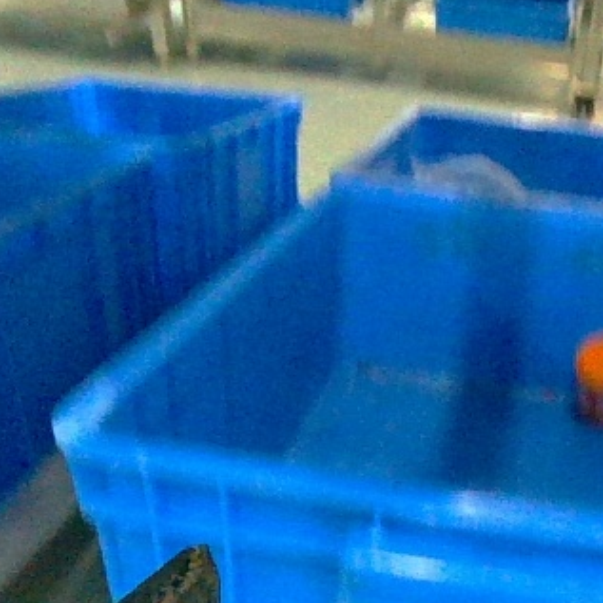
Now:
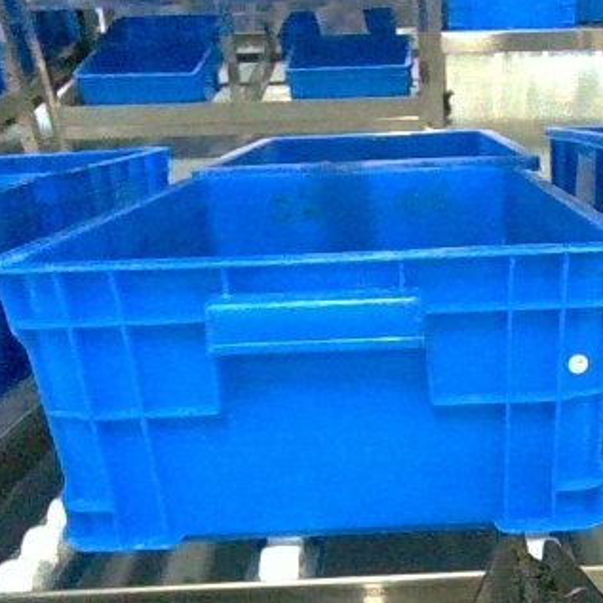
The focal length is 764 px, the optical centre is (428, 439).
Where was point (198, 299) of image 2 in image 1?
[333, 530]
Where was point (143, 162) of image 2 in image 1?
[273, 123]
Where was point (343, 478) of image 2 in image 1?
out of view
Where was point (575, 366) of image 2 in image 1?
out of view
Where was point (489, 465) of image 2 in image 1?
out of view
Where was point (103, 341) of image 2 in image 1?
hidden
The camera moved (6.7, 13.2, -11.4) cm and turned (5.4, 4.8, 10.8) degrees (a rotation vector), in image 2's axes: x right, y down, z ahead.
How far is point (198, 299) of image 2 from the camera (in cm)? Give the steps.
In image 1: (333, 530)
Lens distortion: small
With the camera's turn undone = (333, 530) rotated by (-5.4, -4.8, -10.8) degrees = (292, 628)
Shift in y = 628 - 299 = 329 px
Pixels from centre = 628 - 439 = 189 px
Depth = (focal length * move down - pixels from centre * move ahead) / shift = (764 * 13.2 - 189 * (-11.4)) / 329 = (10084.8 - (-2154.6)) / 329 = 12239.4 / 329 = 37.2 cm
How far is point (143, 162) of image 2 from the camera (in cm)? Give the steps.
In image 1: (273, 123)
Lens distortion: small
With the camera's turn undone = (273, 123) rotated by (-5.4, -4.8, -10.8) degrees = (162, 238)
Shift in y = 238 - 162 = 76 px
Pixels from centre = 238 - 439 = -201 px
Depth = (focal length * move down - pixels from centre * move ahead) / shift = (764 * 13.2 - (-201) * (-11.4)) / 76 = (10084.8 - 2291.4) / 76 = 7793.4 / 76 = 102.5 cm
